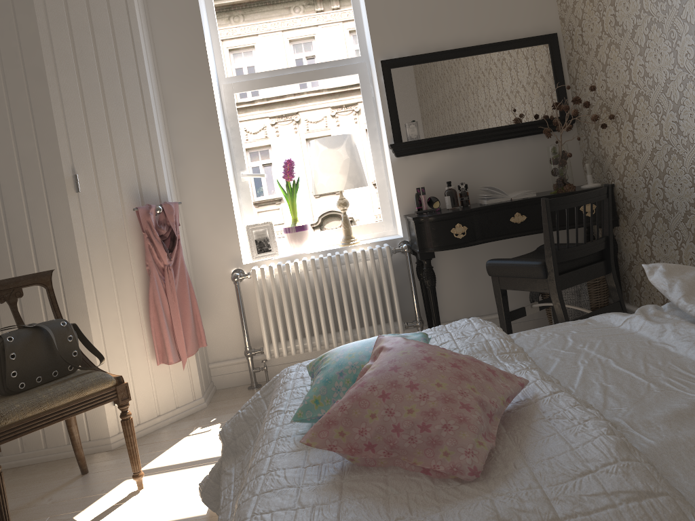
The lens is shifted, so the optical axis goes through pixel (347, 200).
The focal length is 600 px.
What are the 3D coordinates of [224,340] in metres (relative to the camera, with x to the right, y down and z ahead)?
(-0.71, 0.82, 3.49)

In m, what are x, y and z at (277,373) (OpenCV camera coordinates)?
(-0.41, 1.01, 3.49)

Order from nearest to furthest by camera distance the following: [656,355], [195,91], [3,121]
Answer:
1. [656,355]
2. [3,121]
3. [195,91]

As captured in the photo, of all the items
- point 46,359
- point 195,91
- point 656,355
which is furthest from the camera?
point 195,91

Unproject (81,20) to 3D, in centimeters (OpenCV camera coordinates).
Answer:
(-131, -88, 294)

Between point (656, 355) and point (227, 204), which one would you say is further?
point (227, 204)

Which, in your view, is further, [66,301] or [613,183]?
[613,183]

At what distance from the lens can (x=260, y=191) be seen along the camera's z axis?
374 centimetres

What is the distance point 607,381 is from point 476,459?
1.84ft

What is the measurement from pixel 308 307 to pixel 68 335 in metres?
1.44

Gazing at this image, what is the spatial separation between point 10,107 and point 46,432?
5.03ft

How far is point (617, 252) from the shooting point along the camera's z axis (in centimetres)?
325

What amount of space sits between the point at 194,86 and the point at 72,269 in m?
1.25

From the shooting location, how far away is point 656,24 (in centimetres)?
260

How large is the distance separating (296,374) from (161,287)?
146 centimetres

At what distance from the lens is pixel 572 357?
1.63 metres

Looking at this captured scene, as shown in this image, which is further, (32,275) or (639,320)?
(32,275)

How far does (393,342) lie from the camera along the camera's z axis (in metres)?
1.35

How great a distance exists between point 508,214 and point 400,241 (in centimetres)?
67

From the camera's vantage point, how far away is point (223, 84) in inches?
146

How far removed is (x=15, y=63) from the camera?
9.14ft

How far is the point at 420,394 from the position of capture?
44.6 inches

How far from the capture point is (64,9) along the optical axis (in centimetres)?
289
